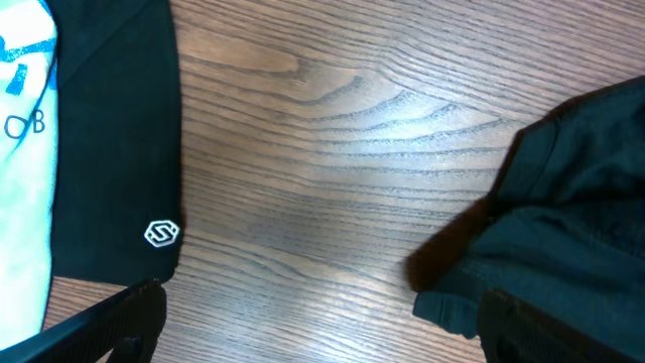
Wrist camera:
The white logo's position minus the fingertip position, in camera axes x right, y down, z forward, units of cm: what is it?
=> (-10.0, -0.3, 10.7)
